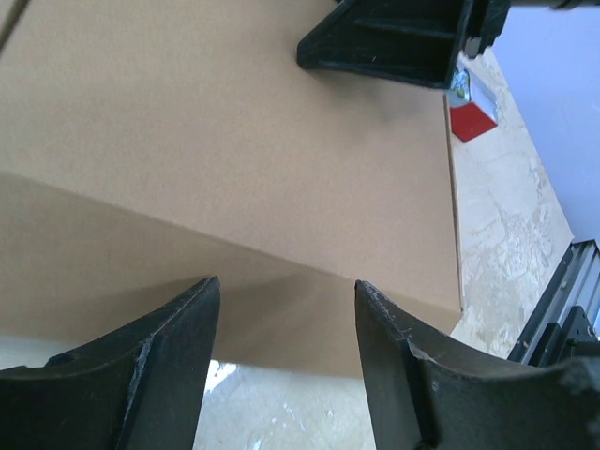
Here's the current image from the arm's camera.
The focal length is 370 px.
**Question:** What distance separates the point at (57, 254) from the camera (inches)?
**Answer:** approx. 4.9 in

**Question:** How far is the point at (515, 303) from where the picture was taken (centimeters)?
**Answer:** approx. 41.2 cm

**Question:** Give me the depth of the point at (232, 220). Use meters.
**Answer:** approx. 0.148 m

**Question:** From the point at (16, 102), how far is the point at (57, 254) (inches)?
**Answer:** approx. 1.9 in

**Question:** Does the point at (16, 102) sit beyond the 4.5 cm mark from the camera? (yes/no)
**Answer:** yes

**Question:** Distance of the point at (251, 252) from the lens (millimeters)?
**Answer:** approx. 151 mm

